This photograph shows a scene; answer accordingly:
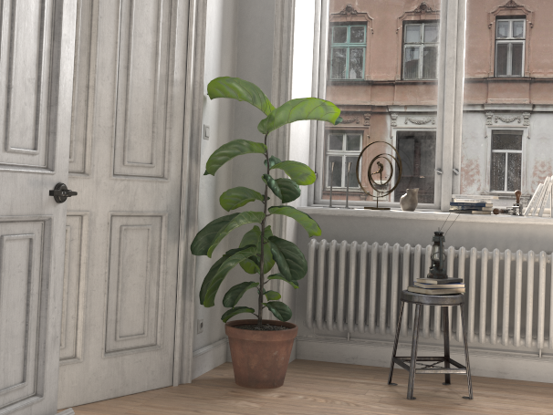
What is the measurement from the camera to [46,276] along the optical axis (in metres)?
3.11

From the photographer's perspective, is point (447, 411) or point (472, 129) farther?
point (472, 129)

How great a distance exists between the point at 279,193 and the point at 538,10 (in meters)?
2.11

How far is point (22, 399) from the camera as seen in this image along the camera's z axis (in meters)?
3.02

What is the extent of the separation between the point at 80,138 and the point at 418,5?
2.44 m

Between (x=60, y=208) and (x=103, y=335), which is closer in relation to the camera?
(x=60, y=208)

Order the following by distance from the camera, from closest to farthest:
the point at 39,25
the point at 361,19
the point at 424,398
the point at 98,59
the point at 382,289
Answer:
the point at 39,25, the point at 98,59, the point at 424,398, the point at 382,289, the point at 361,19

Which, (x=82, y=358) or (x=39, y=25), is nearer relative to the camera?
(x=39, y=25)

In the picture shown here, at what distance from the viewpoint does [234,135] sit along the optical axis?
16.1 feet

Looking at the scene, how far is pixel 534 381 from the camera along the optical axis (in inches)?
183

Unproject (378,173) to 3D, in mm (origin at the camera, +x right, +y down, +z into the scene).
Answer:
(653, -217, 5173)

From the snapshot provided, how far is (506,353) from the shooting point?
472cm

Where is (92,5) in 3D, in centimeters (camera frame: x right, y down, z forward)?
(-86, -95, 378)

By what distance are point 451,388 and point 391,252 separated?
33.1 inches

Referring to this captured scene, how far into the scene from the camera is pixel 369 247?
481 cm

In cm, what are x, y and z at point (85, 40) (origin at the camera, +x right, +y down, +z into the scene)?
(-89, -78, 376)

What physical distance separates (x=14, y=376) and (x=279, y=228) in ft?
7.03

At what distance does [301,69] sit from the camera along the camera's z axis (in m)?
4.99

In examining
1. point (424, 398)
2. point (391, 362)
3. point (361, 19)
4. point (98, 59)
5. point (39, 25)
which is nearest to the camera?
point (39, 25)

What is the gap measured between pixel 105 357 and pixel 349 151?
2133 mm

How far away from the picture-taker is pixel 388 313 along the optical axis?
4921 millimetres

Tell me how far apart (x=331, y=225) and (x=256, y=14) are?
4.52 feet

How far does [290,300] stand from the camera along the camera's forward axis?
16.3 feet
